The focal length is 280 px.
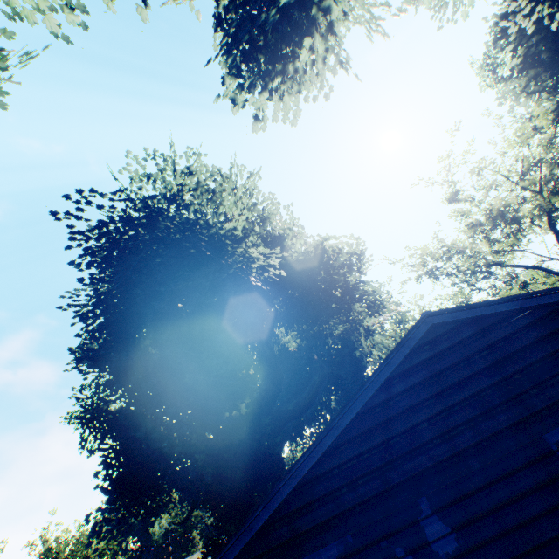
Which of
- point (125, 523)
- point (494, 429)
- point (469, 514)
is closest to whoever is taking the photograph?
point (469, 514)

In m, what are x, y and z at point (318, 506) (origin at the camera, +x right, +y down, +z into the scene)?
(0.65, 3.76, 4.64)

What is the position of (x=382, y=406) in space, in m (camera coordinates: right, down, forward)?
(1.87, 2.32, 5.09)

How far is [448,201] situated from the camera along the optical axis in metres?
25.9

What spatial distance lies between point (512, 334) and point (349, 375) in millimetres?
20128

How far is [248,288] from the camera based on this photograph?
17.8 m

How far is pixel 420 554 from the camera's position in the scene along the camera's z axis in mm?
3959

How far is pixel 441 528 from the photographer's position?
4020 mm

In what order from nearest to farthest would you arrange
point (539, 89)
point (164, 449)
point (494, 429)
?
point (494, 429), point (164, 449), point (539, 89)

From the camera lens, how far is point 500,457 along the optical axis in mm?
4211

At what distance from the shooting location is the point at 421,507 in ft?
13.8

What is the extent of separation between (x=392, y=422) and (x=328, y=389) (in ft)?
61.5

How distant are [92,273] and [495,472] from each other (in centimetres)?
1991

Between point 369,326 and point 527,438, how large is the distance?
49.6 feet

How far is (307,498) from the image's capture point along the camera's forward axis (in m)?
4.75

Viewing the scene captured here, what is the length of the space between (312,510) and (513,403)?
370 cm

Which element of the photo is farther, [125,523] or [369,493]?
[125,523]

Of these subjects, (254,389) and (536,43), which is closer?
(254,389)

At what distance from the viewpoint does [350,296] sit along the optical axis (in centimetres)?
1953

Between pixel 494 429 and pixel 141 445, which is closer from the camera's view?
pixel 494 429

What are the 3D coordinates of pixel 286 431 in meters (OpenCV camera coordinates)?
(0.54, 12.42, 22.91)

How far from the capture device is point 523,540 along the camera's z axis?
3709 mm

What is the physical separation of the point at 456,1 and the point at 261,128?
261 inches
